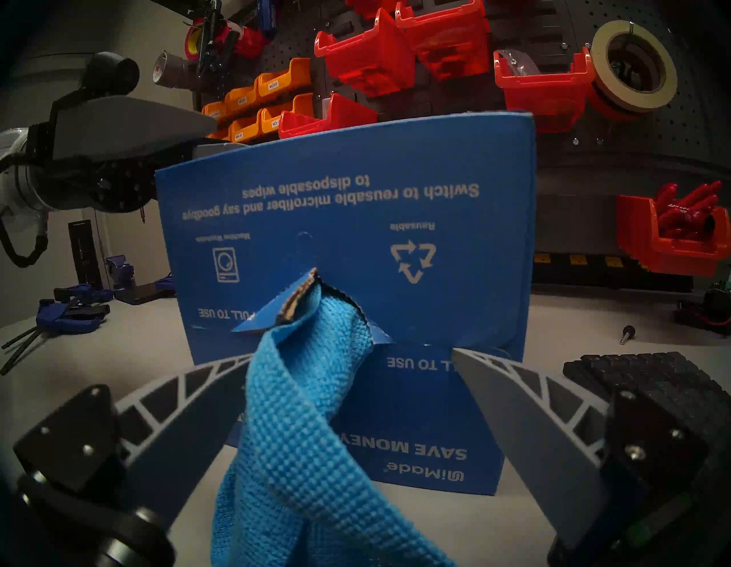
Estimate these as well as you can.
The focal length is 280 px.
Operator: What is the depth value of the bright blue shop towel located at (301, 415) in mm? Roughly is fine.
Robot: Around 63 mm
Operator: Need depth of point (602, 181) from the camera. Give it in mm. Roughly is fine.
Robot: Around 350 mm
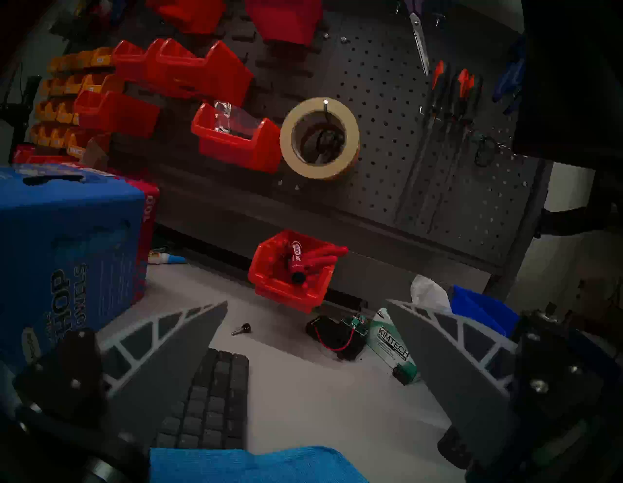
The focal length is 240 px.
Operator: What is the depth value of the Kimtech tissue box located at (393, 343) in mm? Roughly is fine.
Robot: Around 397 mm
Operator: Need depth of point (234, 61) from the camera. Give it in mm. Roughly is fine.
Robot: Around 361 mm
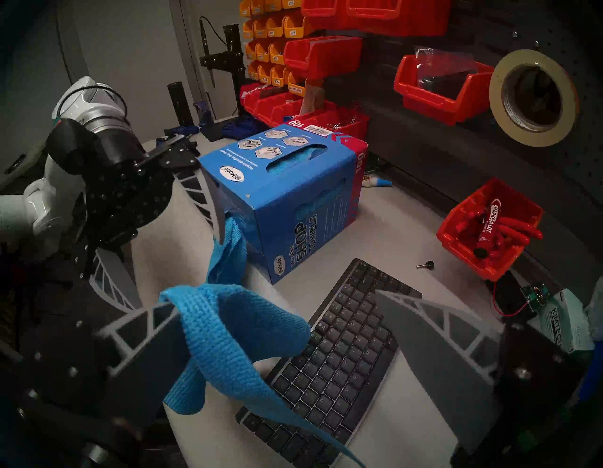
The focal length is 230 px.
Operator: What is the depth value of point (184, 20) in mm? Roughly is fine.
Robot: Around 1644 mm
Operator: Need depth of the black keyboard located at (341, 342) from the camera. Give it in mm. Roughly is fine.
Robot: Around 311 mm
